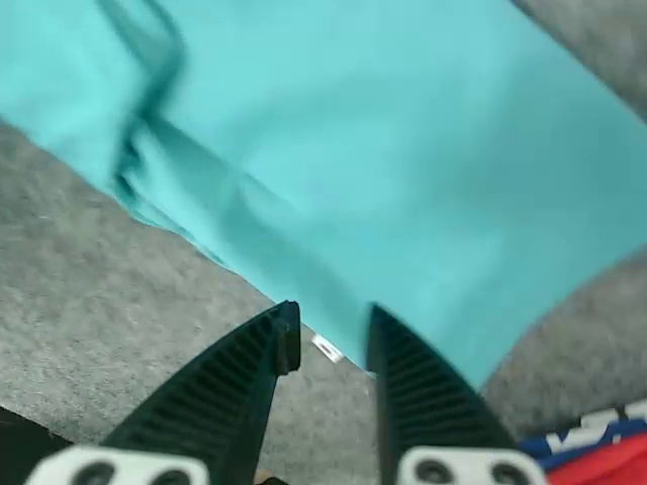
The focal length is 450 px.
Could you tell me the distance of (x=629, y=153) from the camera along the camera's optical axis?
17.6 cm

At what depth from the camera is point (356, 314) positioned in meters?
0.216

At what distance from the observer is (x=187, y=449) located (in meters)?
0.080

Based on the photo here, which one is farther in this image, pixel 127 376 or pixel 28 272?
pixel 127 376

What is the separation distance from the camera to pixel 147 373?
240 millimetres

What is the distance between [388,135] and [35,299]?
0.183m

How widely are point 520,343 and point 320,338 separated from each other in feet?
0.319

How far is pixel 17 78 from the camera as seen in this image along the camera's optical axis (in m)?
0.169

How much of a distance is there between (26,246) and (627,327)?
0.279 m

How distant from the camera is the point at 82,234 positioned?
0.201m

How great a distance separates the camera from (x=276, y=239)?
19.9 cm

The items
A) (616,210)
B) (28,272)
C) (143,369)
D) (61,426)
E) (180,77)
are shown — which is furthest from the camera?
(61,426)

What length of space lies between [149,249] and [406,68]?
132 millimetres

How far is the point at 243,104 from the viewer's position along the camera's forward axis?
17.1 cm

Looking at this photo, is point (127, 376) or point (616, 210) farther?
point (127, 376)

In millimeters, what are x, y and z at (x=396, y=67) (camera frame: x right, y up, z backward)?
(23, 63, -164)

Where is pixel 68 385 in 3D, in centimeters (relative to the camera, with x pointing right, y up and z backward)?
(-14.3, -7.7, -24.6)

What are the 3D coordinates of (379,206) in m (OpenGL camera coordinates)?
(0.019, 0.015, -0.190)

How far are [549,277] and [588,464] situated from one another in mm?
97

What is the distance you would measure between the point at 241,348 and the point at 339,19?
11.5 centimetres

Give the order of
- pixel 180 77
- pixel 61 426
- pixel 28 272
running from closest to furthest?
1. pixel 180 77
2. pixel 28 272
3. pixel 61 426

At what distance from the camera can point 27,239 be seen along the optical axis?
7.98 inches

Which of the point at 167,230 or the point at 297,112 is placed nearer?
the point at 297,112
